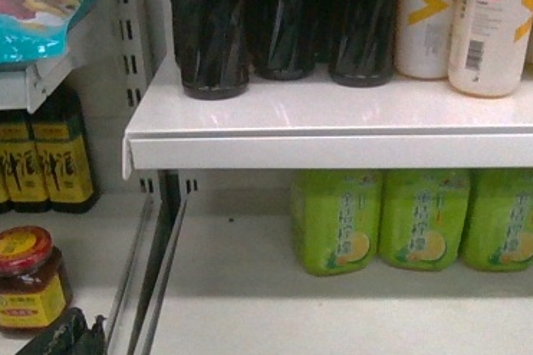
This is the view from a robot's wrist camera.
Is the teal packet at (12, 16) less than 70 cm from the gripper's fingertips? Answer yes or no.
Yes.

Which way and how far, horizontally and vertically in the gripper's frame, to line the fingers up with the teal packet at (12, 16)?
Left by 21.1 cm, then down by 4.6 cm.

